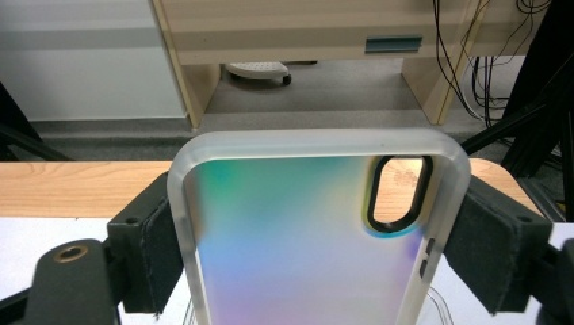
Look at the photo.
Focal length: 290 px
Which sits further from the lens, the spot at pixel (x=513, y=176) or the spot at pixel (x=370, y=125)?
Seen from the camera, of the spot at pixel (x=370, y=125) and the spot at pixel (x=513, y=176) the further one is the spot at pixel (x=370, y=125).
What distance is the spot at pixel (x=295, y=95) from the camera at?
The z-distance from the camera to the spot at pixel (x=295, y=95) is 1.68 m.
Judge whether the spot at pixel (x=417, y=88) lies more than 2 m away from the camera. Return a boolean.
false
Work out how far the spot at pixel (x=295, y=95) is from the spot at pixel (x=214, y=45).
A string stretched from the spot at pixel (x=295, y=95) to the spot at pixel (x=214, y=45) would measure 0.60 m.
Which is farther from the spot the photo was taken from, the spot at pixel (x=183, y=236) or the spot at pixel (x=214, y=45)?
Comparing how far the spot at pixel (x=183, y=236) and the spot at pixel (x=214, y=45) are from the camera, the farther is the spot at pixel (x=214, y=45).
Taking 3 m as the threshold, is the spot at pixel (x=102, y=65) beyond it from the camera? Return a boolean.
false
